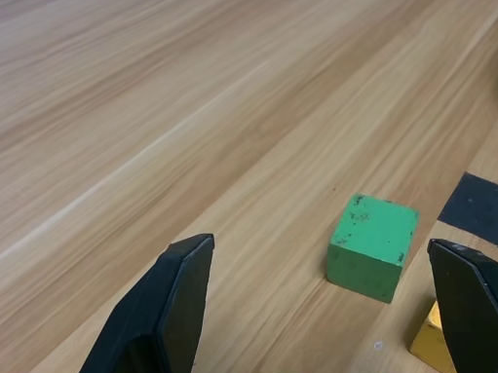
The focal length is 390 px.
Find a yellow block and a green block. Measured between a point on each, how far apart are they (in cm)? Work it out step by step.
Yellow block: at (429, 348), depth ~ 18.7 cm
Green block: at (370, 241), depth ~ 20.3 cm
Difference across the image ~ 5.8 cm
Depth difference = 20.3 - 18.7 = 1.6 cm
Total distance = sqrt(difference across the image**2 + depth difference**2) = sqrt(5.8**2 + 1.6**2) = 6.0 cm
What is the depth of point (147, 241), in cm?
26.0
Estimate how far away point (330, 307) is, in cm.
22.3
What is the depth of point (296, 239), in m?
0.255
